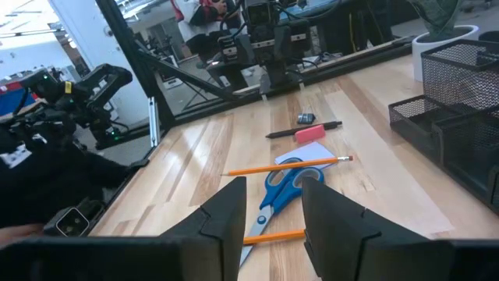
Which way should the gripper move sideways to line up with the pencil at (333,160), left or right?
=> right
Say right or left: where are the gripper jaws relative to the black organizer at (444,120) in the photo?
=> left
Getting the black organizer at (444,120) to the scissors at (283,187) means moving it which way on screen, right or left?
=> left
With the scissors at (283,187) as the fixed target, is the black organizer at (444,120) moved down or up in the image?
=> down
